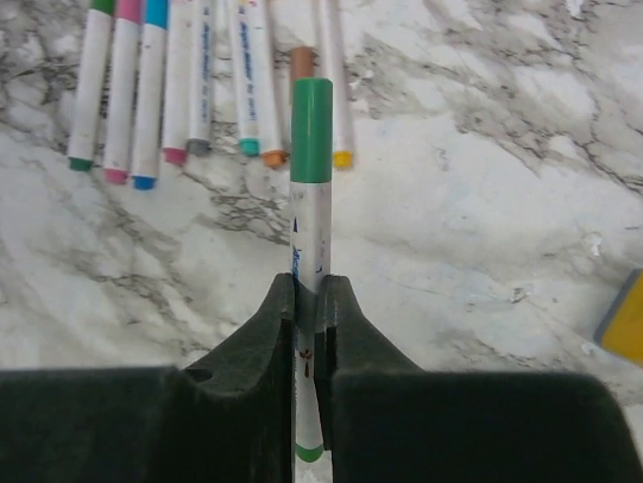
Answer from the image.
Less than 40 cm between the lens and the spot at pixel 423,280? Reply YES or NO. YES.
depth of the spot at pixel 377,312 Approx. 24.5 cm.
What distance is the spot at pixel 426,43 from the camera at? Approx. 24.2 cm.
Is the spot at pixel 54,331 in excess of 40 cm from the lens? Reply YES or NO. NO.
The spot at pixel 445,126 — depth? Approx. 24.0 cm.
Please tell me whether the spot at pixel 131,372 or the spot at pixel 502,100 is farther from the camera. The spot at pixel 502,100.
